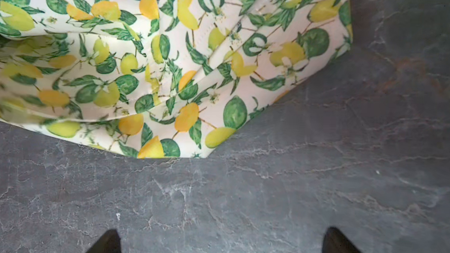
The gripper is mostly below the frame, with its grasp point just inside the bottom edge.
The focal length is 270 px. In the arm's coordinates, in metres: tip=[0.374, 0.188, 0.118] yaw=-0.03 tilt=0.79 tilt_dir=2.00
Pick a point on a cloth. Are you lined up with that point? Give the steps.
Cloth: at (123, 36)
Where the gripper would land if lowered vertically: (274, 202)
Gap right in the image ≈ -0.117 m
Gap up in the image ≈ 0.125 m
Image right, in the arm's axes = (cos(yaw), sin(yaw)) = (cos(-0.03), sin(-0.03)) = (1.000, -0.030)
Image up, in the arm's axes = (-sin(yaw), cos(yaw)) = (0.030, 1.000)
Move = gap right * image right + gap up * image up = -0.117 * (1.000, -0.030) + 0.125 * (0.030, 1.000) = (-0.113, 0.129) m
Target = tip + move = (0.374, 0.188) + (-0.113, 0.129) = (0.261, 0.317) m
Distance to move = sqrt((-0.113)^2 + 0.129^2) = 0.171 m
Lined up (within 0.02 m)? 0.171 >= 0.02, so no
